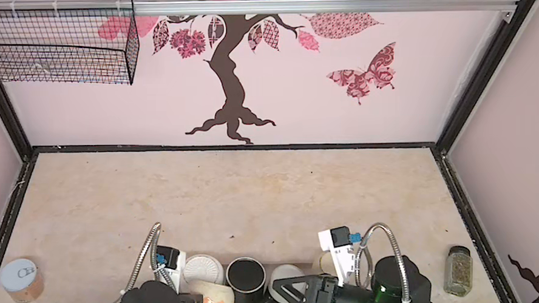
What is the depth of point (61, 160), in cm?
122.1
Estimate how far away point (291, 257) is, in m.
1.016
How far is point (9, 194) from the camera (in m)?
1.189
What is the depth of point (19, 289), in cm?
90.4
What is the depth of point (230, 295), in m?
0.785
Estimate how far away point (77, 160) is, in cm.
121.6
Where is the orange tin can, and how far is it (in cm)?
(20, 278), 91.9 cm
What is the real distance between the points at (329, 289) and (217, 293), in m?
0.204
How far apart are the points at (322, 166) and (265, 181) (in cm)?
16.8
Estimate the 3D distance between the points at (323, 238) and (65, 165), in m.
0.792
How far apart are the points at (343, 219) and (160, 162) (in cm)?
50.4
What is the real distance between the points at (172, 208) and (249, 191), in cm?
20.5
